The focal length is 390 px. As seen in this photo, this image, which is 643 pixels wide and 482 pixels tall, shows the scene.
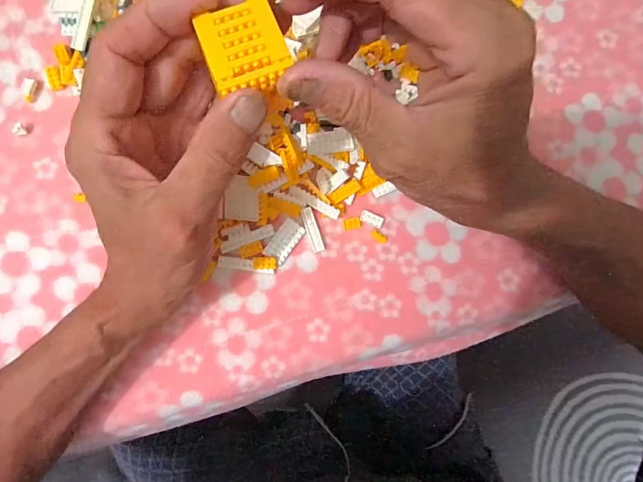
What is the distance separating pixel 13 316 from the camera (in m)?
0.241

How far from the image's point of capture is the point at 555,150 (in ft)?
1.030

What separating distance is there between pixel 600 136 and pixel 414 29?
251mm

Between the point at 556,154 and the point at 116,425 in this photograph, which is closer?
the point at 116,425

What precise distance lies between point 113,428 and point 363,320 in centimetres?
18.7

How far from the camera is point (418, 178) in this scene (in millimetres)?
180

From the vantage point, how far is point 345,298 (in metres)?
0.279

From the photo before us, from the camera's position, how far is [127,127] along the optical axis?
0.529 ft

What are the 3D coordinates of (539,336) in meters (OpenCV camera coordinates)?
(0.318, 0.140, 0.605)

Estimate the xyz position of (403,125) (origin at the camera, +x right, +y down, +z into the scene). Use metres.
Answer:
(0.034, -0.049, 0.169)

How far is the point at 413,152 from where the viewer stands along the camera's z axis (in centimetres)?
17.4

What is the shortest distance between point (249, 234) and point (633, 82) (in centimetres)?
32.3

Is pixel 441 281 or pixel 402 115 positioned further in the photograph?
pixel 441 281

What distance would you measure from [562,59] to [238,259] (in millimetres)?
296

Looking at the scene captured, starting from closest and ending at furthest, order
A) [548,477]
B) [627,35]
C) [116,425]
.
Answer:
[116,425]
[627,35]
[548,477]

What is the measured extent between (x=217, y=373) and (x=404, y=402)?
282 millimetres

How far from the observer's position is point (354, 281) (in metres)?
0.281

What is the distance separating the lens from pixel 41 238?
0.248 m

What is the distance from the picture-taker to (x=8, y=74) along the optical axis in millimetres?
252

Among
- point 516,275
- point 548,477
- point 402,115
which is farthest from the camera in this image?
point 548,477

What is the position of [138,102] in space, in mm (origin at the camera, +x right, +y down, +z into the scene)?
(-81, -61, 164)

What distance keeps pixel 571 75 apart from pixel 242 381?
0.341 m
